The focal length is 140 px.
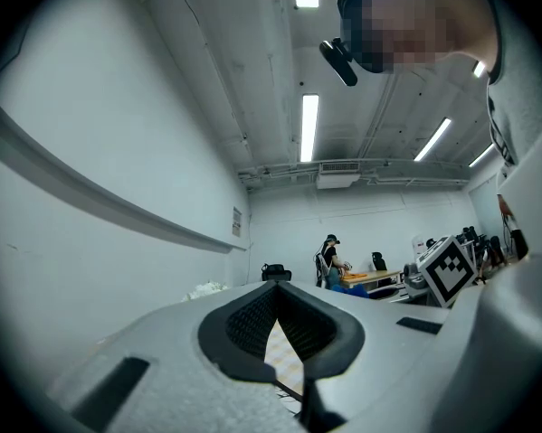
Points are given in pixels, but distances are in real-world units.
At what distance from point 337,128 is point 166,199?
9.707ft

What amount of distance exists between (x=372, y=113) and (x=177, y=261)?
3.79 meters

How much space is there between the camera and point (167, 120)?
983 millimetres

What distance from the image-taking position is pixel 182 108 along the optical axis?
1147 millimetres

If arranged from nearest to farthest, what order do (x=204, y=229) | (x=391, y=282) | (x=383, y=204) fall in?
1. (x=204, y=229)
2. (x=391, y=282)
3. (x=383, y=204)

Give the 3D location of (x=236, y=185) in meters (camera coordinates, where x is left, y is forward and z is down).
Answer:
(0.739, 2.826, -0.659)

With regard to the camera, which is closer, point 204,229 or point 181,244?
point 181,244

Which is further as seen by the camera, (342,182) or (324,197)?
(324,197)

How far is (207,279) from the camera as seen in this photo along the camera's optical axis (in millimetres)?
1744

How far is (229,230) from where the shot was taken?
232.9 centimetres

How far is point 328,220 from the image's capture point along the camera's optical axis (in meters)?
3.13

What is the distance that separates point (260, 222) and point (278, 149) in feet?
5.75

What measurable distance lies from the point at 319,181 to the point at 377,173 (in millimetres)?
1755

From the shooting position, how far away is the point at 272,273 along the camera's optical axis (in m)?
2.23

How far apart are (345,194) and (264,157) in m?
2.25

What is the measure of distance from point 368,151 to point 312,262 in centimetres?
306.3

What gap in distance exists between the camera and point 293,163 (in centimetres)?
257.0

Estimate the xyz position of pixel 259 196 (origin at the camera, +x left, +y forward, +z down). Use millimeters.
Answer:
(314, 3571, -530)

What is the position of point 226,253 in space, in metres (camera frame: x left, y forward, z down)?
(0.824, 2.422, 0.692)

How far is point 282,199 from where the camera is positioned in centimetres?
345.6

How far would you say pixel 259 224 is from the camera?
3334 mm

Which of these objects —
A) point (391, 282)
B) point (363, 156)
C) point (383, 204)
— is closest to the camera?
point (391, 282)

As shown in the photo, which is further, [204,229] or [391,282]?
[391,282]
